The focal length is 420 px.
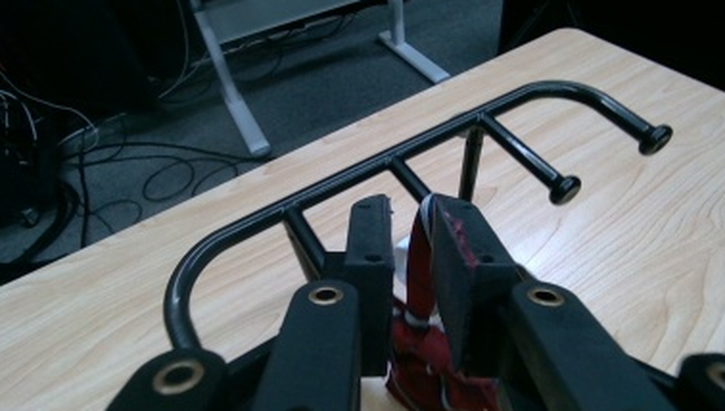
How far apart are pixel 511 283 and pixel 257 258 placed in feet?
1.058

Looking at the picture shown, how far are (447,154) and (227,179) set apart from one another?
106.2cm

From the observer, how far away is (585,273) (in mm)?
327

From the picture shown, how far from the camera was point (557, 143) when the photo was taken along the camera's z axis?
0.426m

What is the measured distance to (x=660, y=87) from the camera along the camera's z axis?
46.7 cm

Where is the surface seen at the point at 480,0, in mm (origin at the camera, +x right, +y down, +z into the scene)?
(574, -993, 2003)

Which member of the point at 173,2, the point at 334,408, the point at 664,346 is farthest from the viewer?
the point at 173,2

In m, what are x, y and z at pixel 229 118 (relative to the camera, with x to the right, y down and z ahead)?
(-0.502, -0.329, 1.572)

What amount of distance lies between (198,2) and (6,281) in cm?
96.8

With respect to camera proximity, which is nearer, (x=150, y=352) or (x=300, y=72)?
(x=150, y=352)

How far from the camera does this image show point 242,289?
353 millimetres

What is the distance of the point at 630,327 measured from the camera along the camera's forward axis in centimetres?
29.5

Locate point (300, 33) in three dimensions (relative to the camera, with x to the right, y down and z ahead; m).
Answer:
(-0.290, -0.803, 1.943)

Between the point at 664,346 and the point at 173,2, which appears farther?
the point at 173,2

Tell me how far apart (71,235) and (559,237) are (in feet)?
4.575

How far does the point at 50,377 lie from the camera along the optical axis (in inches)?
12.60

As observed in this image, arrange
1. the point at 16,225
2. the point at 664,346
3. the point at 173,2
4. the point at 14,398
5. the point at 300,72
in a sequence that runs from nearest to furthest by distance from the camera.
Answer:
the point at 664,346, the point at 14,398, the point at 16,225, the point at 173,2, the point at 300,72

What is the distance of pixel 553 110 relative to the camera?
461 millimetres

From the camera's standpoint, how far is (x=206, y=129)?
1.539 metres

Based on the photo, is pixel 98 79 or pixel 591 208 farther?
pixel 98 79

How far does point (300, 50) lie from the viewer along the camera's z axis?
1.839m

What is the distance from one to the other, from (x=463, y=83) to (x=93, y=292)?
1.483ft

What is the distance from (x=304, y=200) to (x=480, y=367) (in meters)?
0.092
